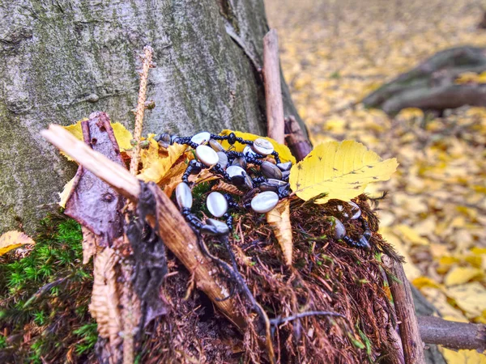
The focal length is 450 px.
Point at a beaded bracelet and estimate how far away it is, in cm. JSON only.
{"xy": [242, 180], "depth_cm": 29.0}
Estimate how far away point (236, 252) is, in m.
0.264
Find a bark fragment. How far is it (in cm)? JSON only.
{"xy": [94, 190], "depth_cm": 27.8}
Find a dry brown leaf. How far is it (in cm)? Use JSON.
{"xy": [106, 297], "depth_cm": 24.2}
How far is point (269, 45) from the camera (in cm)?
40.7
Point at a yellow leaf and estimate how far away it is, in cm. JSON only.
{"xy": [338, 171], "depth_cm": 30.0}
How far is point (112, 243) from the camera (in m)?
0.259
